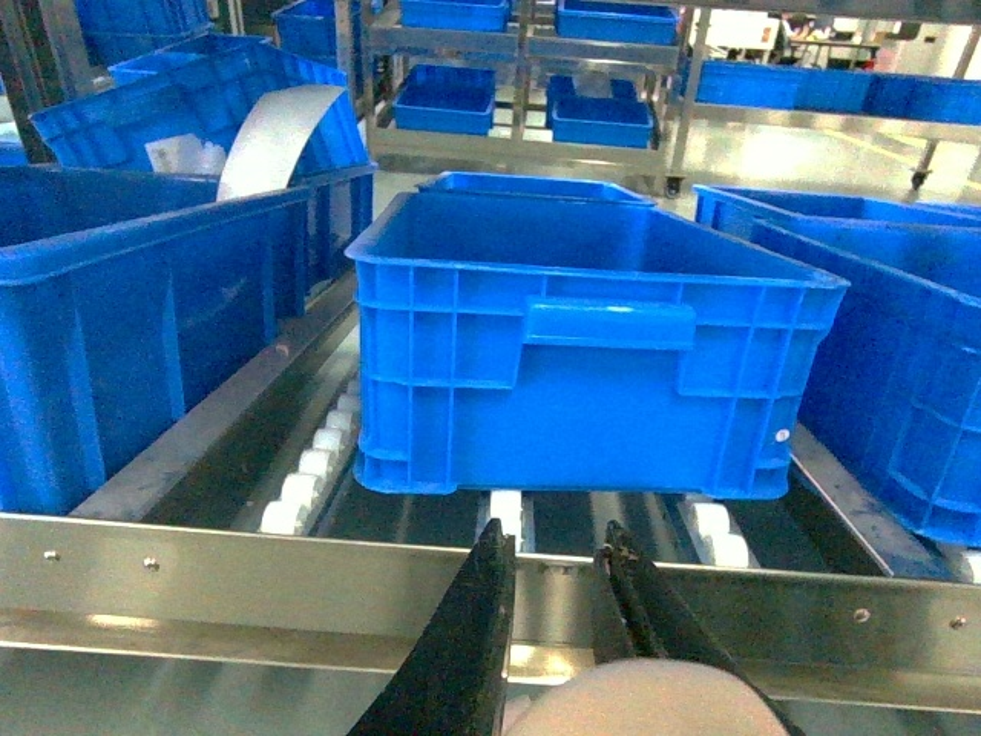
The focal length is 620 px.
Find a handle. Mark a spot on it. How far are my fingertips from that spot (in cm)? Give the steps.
Where the fingertips would meet: at (558, 521), depth: about 10.0 cm
Handle: at (557, 321), depth: about 35.8 cm
Ahead = object depth - fingertip depth = 35.8 - 10.0 = 25.8 cm
Right of the fingertips: about 2.2 cm
Down from the fingertips: about -5.9 cm
Distance = sqrt(ahead^2 + right^2 + down^2) = sqrt(25.8^2 + 2.2^2 + (-5.9)^2) = 26.6 cm
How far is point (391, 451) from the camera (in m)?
0.405
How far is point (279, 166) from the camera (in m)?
0.672
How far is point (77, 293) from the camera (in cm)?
34.3
